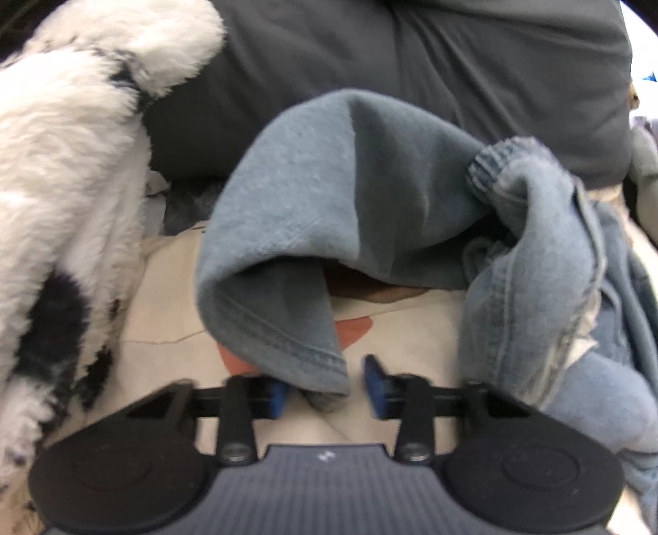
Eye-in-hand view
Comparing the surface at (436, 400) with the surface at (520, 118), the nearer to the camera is the surface at (436, 400).
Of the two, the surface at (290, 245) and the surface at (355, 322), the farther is the surface at (355, 322).
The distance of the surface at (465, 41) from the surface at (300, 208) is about 298mm.
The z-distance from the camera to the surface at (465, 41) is 214mm.
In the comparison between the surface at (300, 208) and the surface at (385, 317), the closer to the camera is the surface at (300, 208).
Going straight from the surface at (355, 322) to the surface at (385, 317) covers 22mm.
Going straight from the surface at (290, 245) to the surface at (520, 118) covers 358mm.
